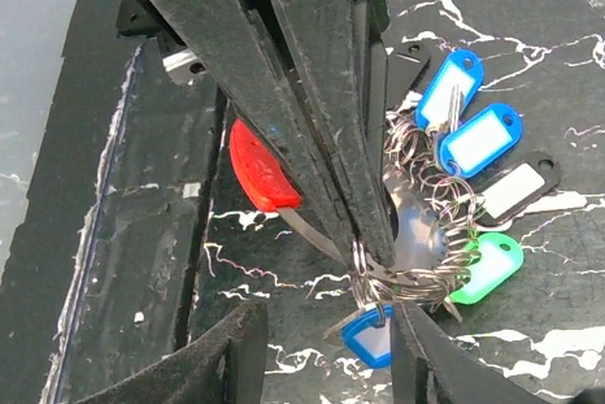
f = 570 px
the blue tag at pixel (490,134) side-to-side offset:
7.2 cm right.
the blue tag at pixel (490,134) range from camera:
26.2 cm.
